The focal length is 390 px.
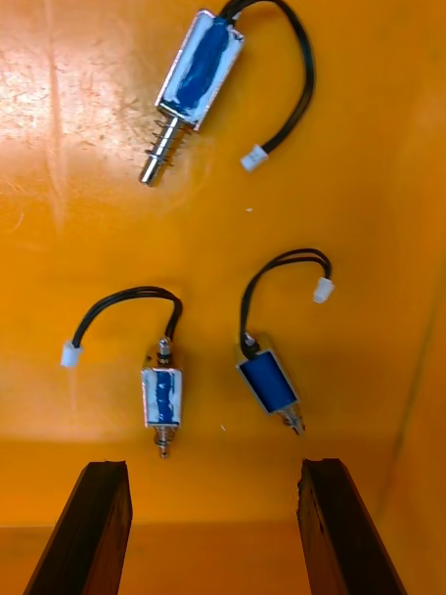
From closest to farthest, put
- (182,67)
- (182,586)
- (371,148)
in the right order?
(182,67)
(371,148)
(182,586)

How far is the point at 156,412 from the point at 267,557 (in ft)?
0.32

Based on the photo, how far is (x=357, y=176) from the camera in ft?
0.46

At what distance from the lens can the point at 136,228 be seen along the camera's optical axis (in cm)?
14.0

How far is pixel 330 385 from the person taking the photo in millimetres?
172

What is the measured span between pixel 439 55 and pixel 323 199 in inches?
2.38

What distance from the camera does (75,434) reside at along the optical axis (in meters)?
0.17

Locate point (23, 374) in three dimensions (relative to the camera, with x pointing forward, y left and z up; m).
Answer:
(0.157, 0.082, -0.032)

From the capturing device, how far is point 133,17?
0.12m

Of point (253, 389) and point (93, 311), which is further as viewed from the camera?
point (253, 389)

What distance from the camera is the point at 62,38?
0.12 metres

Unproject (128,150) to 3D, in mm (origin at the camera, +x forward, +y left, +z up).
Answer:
(130, 32, 51)

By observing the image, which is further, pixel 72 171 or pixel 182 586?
pixel 182 586

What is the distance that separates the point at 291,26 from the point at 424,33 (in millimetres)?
45

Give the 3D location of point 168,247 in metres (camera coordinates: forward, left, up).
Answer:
(0.143, 0.020, 0.019)

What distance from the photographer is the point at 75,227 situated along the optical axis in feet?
0.45

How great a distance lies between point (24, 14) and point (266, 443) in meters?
0.19

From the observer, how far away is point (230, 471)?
7.26 inches

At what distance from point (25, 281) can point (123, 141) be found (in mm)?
64

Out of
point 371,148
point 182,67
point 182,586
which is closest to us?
point 182,67

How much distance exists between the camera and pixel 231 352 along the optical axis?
6.36 inches

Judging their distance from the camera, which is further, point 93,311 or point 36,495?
point 36,495

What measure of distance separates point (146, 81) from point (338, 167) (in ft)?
0.24
